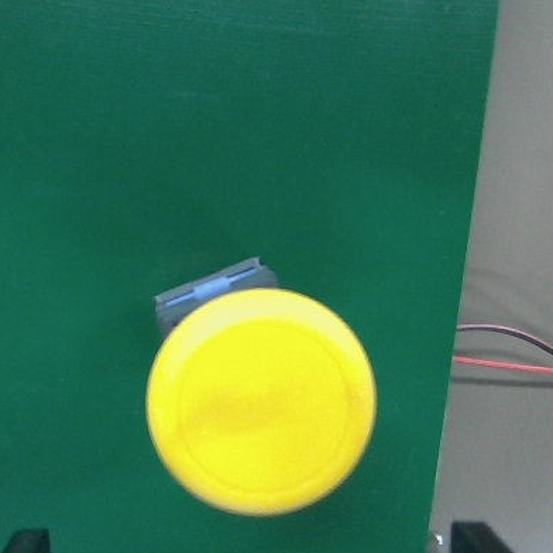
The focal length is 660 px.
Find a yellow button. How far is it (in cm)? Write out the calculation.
Pixel: (260, 401)
Endpoints: (200, 498), (322, 303)
Apparent span = sqrt((322 - 200)^2 + (498 - 303)^2) = 230 px
Real span ≈ 5.0 cm
Depth = focal length * real span / apparent span = 660 * 5.0 / 230 = 14.3 cm
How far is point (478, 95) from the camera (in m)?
0.17
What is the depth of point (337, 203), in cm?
17.5
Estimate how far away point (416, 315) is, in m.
0.18
